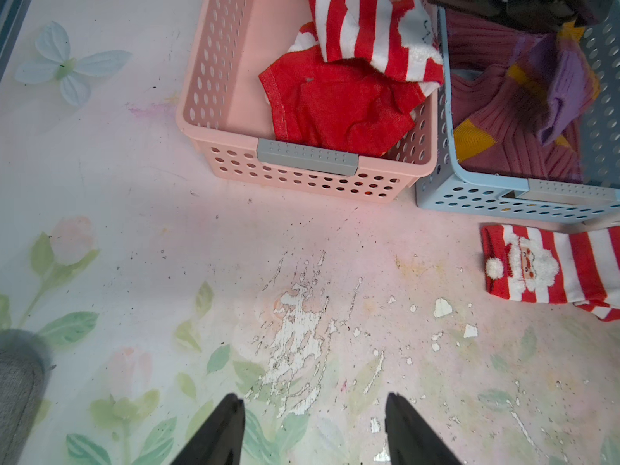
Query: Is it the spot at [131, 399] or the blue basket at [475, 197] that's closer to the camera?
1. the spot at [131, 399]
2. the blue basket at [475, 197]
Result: 1. the spot at [131, 399]
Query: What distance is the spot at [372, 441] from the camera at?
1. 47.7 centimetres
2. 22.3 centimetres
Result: 2. 22.3 centimetres
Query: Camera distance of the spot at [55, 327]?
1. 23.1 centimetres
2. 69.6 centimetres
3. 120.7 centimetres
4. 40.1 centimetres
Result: 1. 23.1 centimetres
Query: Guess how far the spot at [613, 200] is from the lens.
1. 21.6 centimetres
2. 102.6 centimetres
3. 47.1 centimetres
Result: 1. 21.6 centimetres
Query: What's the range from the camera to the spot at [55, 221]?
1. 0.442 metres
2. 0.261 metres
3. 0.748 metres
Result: 2. 0.261 metres
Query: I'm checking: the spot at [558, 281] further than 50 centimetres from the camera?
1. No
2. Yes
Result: 1. No
